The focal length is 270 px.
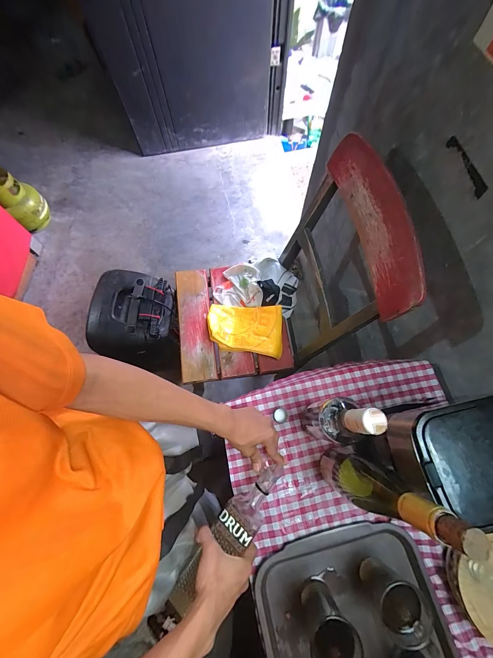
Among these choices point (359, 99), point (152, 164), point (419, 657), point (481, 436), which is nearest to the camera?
point (481, 436)

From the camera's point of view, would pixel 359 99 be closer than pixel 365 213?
No

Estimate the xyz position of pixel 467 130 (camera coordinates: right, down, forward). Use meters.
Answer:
(0.350, -0.315, 0.422)

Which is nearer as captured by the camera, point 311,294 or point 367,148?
point 367,148

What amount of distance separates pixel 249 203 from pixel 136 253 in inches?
27.89

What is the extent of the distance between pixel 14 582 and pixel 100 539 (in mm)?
72

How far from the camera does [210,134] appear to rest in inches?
60.28

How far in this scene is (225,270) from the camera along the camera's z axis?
0.96m

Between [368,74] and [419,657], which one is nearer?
[419,657]

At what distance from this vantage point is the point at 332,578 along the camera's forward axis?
48.1 centimetres

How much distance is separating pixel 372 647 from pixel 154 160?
209.9 centimetres

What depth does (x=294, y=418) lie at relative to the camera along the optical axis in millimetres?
571

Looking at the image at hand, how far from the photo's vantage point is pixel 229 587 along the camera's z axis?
1.271 ft

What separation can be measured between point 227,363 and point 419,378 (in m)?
0.53

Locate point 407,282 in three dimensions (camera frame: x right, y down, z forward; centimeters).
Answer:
(28.5, -8.2, 47.2)

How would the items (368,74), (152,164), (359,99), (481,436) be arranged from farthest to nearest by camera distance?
(152,164) > (359,99) > (368,74) > (481,436)

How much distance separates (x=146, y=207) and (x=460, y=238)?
1590 millimetres

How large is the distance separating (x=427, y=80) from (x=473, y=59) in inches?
3.45

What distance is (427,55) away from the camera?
459 mm

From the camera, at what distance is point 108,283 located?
91.1 cm

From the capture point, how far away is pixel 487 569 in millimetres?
423

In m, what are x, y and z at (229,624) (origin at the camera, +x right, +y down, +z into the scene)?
(-0.066, 1.127, 1.017)

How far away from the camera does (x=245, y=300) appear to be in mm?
916
